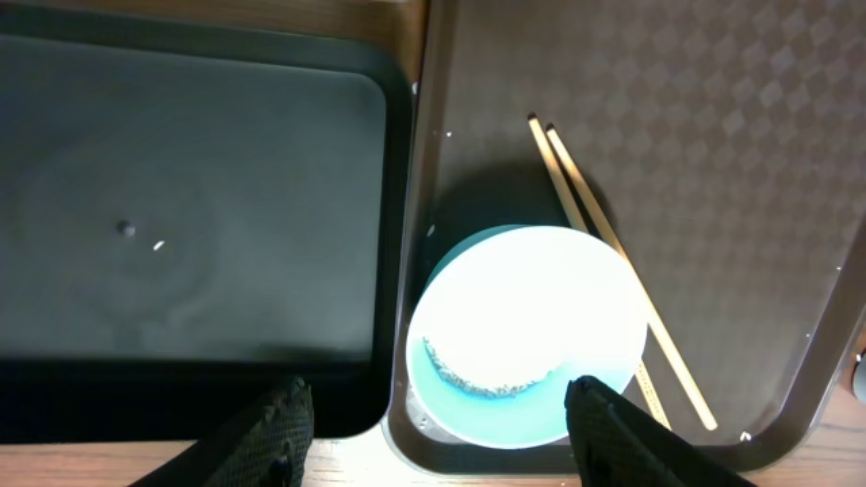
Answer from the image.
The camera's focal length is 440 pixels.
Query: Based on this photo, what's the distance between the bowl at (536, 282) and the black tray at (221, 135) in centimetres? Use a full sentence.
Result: The actual distance between the bowl at (536, 282) and the black tray at (221, 135) is close to 17.9cm.
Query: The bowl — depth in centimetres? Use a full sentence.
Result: In this image, the depth of the bowl is roughly 24.8cm.
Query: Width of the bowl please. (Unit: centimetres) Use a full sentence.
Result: The bowl is approximately 12.9cm in width.
